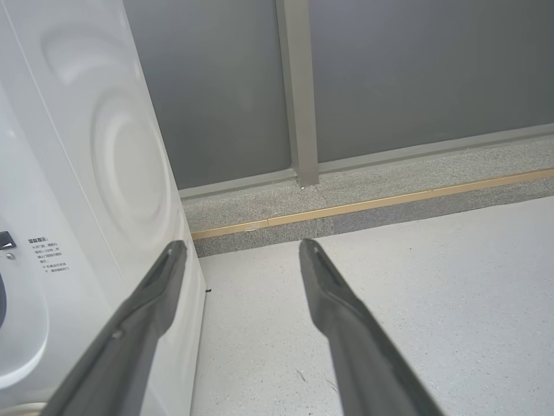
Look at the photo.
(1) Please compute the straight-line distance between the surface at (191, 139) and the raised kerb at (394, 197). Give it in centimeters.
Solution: ~87.0 cm.
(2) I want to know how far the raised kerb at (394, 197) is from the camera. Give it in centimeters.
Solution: ~114.7 cm.
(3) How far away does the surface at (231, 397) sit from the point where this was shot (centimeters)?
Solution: ~60.5 cm.
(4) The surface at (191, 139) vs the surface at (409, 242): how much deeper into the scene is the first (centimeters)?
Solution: ~18.6 cm.
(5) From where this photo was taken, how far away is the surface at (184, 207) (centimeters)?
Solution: ~128.5 cm.
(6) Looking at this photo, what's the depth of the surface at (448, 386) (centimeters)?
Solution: ~60.0 cm.
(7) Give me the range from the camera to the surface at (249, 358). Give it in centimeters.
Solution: ~69.4 cm.
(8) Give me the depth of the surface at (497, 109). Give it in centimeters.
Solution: ~148.7 cm.
